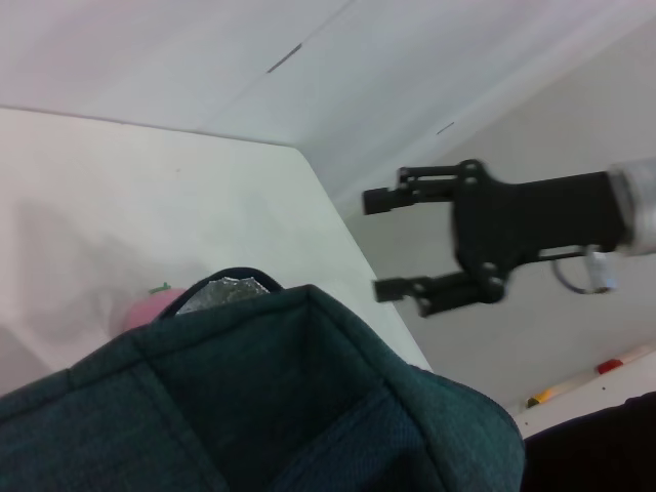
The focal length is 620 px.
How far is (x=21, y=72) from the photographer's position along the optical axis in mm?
409

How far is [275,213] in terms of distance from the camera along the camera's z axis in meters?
0.705

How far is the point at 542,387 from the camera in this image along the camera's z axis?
1504mm

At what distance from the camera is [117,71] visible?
0.465 m

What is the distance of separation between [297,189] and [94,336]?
446 millimetres

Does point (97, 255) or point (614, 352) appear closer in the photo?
point (97, 255)

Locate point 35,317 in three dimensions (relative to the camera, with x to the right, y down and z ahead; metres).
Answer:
(-0.164, 0.039, 0.362)

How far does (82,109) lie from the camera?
490mm

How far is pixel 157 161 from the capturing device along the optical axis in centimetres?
55.9

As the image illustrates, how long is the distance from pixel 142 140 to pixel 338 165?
54.1 cm

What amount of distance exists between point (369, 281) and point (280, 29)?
1.306 ft

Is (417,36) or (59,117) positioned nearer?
(59,117)

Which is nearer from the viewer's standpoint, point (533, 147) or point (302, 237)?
point (302, 237)

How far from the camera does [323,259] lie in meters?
0.750

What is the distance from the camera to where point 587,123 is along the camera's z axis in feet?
4.368

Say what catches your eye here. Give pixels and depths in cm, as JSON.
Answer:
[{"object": "peach", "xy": [149, 306], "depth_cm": 43.2}]

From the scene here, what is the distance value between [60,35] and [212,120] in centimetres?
25.0

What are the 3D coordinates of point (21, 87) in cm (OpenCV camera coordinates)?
(-20.2, -10.8, 42.4)
